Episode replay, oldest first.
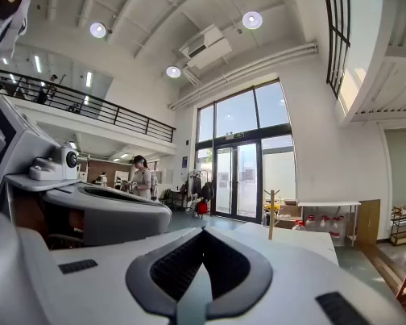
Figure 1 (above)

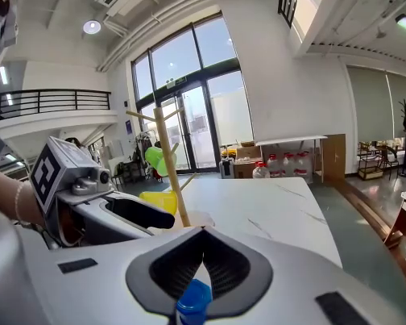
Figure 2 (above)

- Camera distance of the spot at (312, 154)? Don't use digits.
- one hundred seventy-two centimetres
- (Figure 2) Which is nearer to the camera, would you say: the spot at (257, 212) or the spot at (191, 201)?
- the spot at (257, 212)
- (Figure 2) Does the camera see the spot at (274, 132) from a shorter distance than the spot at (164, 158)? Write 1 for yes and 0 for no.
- 0
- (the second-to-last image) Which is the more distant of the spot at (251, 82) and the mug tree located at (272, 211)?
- the spot at (251, 82)
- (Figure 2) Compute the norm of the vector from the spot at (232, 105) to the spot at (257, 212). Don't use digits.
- two hundred eighty-three centimetres
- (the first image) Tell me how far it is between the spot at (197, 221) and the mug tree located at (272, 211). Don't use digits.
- three hundred sixteen centimetres
